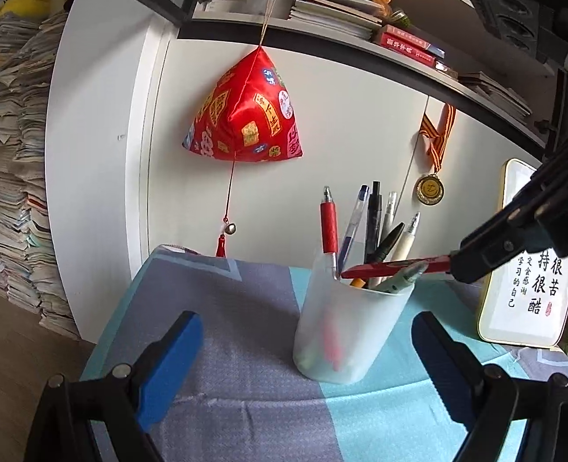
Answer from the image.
The spot at pixel (350, 342) nearer to the lens than the spot at pixel (388, 367)? Reply YES or NO. YES
So which is further, the spot at pixel (221, 173) or the spot at pixel (511, 163)? The spot at pixel (221, 173)
What's the camera's distance to the spot at pixel (460, 426)? (Unit: cm) 14.0 cm
What distance is the spot at pixel (367, 71) from the camera at? (Unit: cm) 44.1 cm
i need the depth for the spot at pixel (240, 150)
(Unit: cm) 37.5 cm
The spot at pixel (367, 71) and the spot at pixel (240, 150): distance? (Unit: cm) 30.0 cm
